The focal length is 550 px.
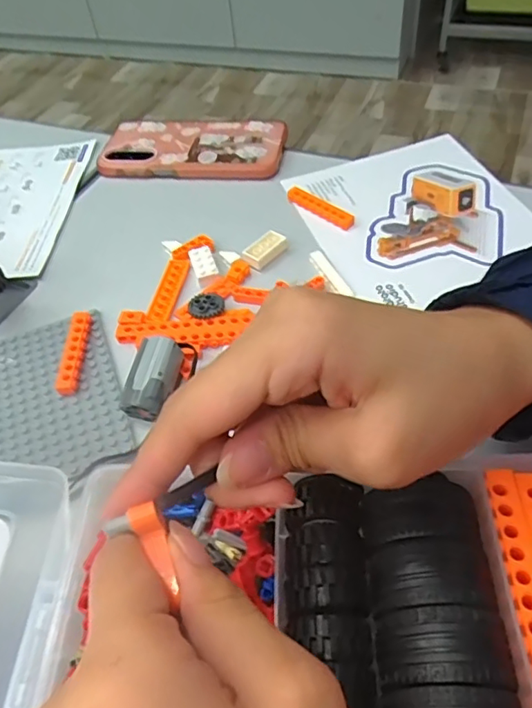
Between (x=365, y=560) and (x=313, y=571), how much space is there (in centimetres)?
1.9

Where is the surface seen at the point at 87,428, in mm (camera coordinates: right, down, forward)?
(-107, 45, 330)

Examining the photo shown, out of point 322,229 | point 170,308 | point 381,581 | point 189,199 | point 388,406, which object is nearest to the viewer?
point 388,406

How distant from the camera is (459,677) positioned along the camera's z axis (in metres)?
0.162

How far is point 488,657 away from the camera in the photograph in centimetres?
16.7

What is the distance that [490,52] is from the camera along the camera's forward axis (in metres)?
1.840

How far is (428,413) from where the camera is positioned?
6.18 inches

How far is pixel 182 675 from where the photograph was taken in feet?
0.393

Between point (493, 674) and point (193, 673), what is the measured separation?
9.7 centimetres

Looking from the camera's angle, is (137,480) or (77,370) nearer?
(137,480)

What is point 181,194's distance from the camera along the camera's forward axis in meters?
0.483

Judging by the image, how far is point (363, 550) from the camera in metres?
0.200

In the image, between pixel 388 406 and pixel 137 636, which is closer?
pixel 137 636

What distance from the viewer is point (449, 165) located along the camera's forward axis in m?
0.462

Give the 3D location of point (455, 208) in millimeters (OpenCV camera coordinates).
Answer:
(148, -114, 433)

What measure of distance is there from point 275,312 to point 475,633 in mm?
117

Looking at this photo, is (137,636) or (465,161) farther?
(465,161)

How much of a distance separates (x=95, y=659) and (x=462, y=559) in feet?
0.403

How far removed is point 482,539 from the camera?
7.93 inches

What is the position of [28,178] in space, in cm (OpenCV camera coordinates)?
(-22.1, -16.3, 51.4)

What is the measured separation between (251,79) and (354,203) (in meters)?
1.563

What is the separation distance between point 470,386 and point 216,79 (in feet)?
6.288

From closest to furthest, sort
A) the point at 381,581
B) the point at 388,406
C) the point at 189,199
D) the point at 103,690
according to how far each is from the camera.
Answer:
the point at 103,690, the point at 388,406, the point at 381,581, the point at 189,199
